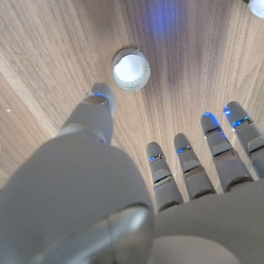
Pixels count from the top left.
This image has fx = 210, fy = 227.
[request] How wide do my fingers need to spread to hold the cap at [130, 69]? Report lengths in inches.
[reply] About 1.5in.
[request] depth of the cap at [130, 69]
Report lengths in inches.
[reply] About 8.0in.
